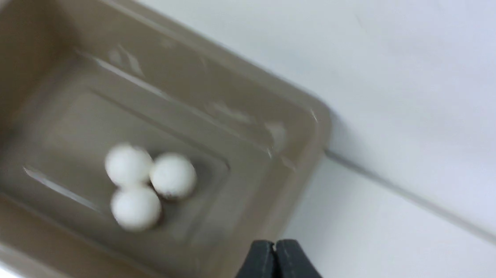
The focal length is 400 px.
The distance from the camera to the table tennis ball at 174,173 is 345 mm.
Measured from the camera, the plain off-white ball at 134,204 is 333 mm away.
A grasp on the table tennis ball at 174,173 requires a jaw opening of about 40 mm.
